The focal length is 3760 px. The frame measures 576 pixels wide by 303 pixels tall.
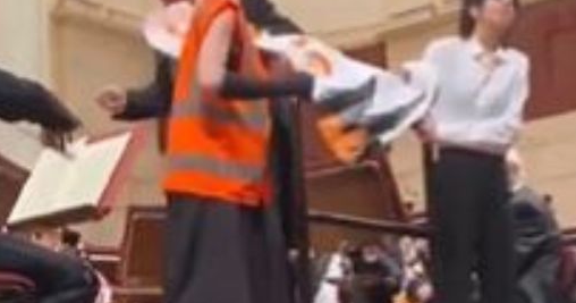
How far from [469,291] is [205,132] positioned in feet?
3.73

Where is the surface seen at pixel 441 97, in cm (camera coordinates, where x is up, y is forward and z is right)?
(12, 842, 34)

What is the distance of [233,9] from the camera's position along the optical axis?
7.41 metres

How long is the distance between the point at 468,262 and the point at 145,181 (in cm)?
112

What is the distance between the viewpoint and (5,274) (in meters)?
6.97

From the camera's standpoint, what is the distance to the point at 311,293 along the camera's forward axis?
7555 mm

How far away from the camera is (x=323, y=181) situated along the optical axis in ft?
26.0

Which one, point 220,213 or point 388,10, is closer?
point 220,213

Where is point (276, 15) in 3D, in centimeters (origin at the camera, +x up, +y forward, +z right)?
(29, 803, -3)

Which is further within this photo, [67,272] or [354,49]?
[354,49]

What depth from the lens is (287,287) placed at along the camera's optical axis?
7289mm

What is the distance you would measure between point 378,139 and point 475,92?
0.29 meters

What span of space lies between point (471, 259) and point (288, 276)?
3.37 feet

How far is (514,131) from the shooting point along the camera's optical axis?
8.51 meters

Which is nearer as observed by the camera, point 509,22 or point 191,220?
point 191,220

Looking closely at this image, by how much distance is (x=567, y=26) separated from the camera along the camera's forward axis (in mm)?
8002

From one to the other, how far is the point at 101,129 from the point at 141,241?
0.24m

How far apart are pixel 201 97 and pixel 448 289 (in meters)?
1.12

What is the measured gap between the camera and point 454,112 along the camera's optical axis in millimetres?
8384

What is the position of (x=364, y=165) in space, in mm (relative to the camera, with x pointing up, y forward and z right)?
(-29, 8114, 165)

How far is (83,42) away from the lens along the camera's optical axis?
764 cm
